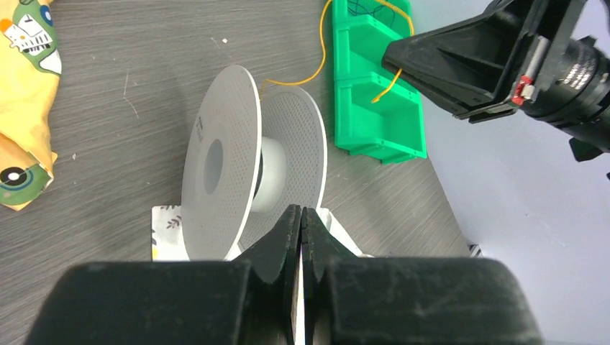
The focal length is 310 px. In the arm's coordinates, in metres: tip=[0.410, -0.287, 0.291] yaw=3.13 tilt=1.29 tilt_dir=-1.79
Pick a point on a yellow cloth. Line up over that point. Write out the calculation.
Yellow cloth: pixel (30, 66)
Spot straight below the gripper: (190, 247)
Offset right in the image ≈ -0.158 m
Offset up in the image ≈ 0.168 m
Image right, in the arm's axes = (cos(yaw), sin(yaw)) = (cos(3.13), sin(3.13)) = (-1.000, 0.012)
Image up, in the arm's axes = (-sin(yaw), cos(yaw)) = (-0.012, -1.000)
Move = offset right × image right + offset up × image up = -0.158 × (-1.000, 0.012) + 0.168 × (-0.012, -1.000) = (0.156, -0.170) m
Goal = tip + move = (0.410, -0.287) + (0.156, -0.170) = (0.566, -0.457) m
Distance to move = √(0.156² + (-0.170)²) = 0.231 m
Lined up already (within 0.02 m)? 0.231 ≥ 0.02, so no
